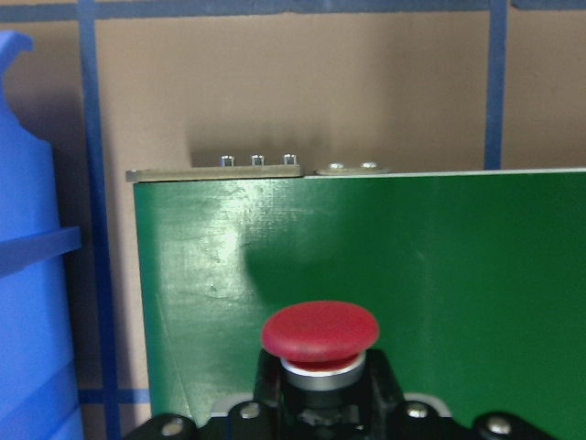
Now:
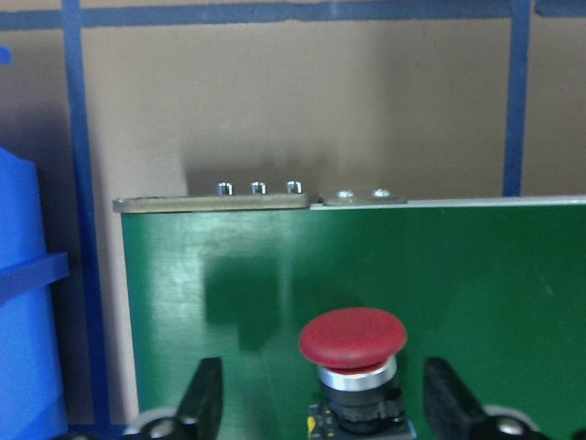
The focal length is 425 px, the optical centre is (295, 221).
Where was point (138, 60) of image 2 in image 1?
[147, 48]
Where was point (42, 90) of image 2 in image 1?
[58, 76]
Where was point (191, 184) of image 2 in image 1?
[195, 163]
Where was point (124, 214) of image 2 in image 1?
[136, 184]
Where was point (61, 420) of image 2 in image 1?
[71, 384]
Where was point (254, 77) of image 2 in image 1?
[253, 64]
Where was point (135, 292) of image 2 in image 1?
[145, 254]
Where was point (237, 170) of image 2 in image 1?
[239, 150]
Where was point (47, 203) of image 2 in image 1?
[61, 182]
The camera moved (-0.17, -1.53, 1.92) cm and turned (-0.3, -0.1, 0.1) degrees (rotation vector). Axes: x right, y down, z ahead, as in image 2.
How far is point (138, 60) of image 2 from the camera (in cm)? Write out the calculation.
Match in image 1: (147, 48)
Lens distortion: small
Corrected for the turn = (147, 48) rotated by (0.3, 0.1, -0.1) degrees = (147, 46)
Parallax in y = 46 - 60 = -14 px
Pixels from centre = 46 - 221 = -175 px
Depth = (focal length * move down - pixels from centre * move ahead) / parallax = (425 * (-1.53) - (-175) * 1.92) / (-14) = (-650.25 - (-336)) / (-14) = -314.25 / (-14) = 22.4 cm
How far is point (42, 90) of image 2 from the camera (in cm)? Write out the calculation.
Match in image 1: (58, 76)
Lens distortion: small
Corrected for the turn = (58, 76) rotated by (0.3, 0.1, -0.1) degrees = (58, 74)
Parallax in x = 58 - 42 = 16 px
Pixels from centre = 58 - 295 = -237 px
Depth = (focal length * move right - pixels from centre * move ahead) / parallax = (425 * (-0.17) - (-237) * 1.92) / 16 = (-72.25 - (-455.04)) / 16 = 382.79 / 16 = 23.9 cm
